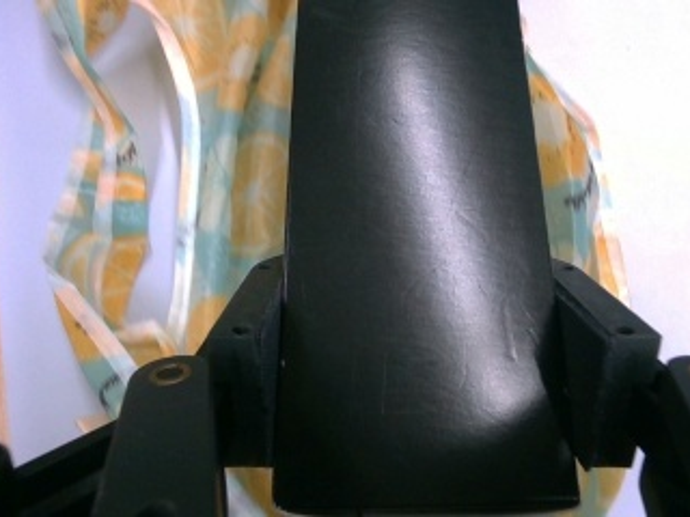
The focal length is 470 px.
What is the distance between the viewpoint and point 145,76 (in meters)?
0.244

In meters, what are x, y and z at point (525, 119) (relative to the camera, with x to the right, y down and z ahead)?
(0.038, -0.029, 0.096)

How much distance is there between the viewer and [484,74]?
0.331ft

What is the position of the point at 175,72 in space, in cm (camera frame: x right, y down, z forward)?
(-7.3, -8.1, 20.7)

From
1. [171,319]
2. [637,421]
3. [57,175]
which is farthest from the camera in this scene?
[57,175]

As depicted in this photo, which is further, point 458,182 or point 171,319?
point 171,319

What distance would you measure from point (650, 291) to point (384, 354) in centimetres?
24.5

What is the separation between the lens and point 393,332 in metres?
0.083

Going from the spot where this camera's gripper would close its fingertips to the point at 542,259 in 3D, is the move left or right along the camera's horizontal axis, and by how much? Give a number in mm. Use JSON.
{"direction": "right", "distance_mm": 22}

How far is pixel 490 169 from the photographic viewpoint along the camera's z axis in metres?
0.092

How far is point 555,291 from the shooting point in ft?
0.278

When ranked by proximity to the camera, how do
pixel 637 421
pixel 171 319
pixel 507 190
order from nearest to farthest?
1. pixel 637 421
2. pixel 507 190
3. pixel 171 319

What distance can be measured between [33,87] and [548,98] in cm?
24.1

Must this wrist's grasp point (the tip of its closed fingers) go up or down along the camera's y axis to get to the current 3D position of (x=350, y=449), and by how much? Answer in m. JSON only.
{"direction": "down", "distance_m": 0.025}

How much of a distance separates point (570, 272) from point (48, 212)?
226mm

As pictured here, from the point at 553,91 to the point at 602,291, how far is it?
0.132m

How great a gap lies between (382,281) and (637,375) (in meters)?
0.044

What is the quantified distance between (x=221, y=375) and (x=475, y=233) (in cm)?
5.2

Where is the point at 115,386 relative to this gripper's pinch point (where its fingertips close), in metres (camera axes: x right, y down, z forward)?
(-0.093, 0.037, 0.051)

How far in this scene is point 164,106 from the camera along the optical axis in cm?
24.1

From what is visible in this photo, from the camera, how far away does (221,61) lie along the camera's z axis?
0.203 m

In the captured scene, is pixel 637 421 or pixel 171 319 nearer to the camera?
pixel 637 421

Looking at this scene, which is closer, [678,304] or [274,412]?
[274,412]

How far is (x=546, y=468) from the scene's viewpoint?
0.075m

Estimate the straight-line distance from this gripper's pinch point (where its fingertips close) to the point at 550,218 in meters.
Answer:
0.095

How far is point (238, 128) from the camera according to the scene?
0.193 metres

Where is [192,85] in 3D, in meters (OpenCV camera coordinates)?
(-0.066, -0.076, 0.208)
